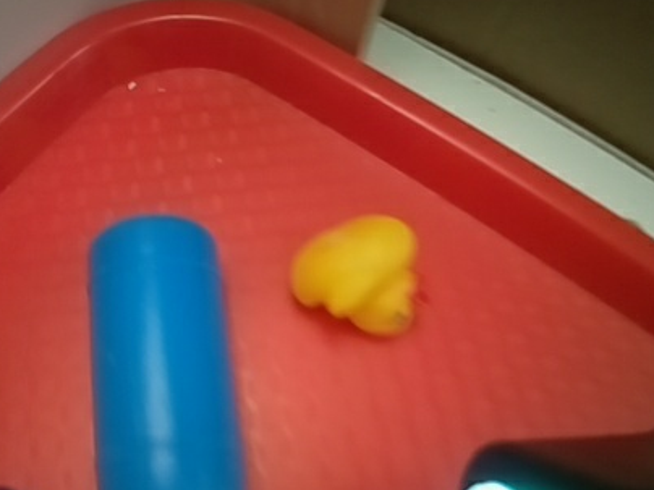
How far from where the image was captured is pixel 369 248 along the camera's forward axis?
136 millimetres

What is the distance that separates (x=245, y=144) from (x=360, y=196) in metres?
0.04

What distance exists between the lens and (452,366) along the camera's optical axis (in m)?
0.15

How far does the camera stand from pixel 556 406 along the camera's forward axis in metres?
0.15

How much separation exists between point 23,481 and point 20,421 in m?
0.02

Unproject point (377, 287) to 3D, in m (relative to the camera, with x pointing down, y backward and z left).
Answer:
(0.010, -0.136, -0.013)

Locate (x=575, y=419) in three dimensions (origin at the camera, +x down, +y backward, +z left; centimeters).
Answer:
(5.0, -15.5, -7.2)

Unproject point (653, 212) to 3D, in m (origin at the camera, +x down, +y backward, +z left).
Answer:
(-0.012, -0.201, -0.117)

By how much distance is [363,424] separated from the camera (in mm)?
143

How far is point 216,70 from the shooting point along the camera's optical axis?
0.18 m

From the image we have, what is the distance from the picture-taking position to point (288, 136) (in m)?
0.18

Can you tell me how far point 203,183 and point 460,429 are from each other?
0.10m

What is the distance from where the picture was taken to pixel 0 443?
0.12m

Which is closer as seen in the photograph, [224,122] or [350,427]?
[350,427]

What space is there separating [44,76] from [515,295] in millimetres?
158

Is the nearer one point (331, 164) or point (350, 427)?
point (350, 427)

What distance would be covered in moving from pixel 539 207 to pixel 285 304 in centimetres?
8.1

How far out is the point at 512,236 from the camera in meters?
0.17

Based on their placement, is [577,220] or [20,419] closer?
[20,419]

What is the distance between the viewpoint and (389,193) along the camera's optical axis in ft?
0.58

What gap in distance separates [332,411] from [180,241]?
0.06 m
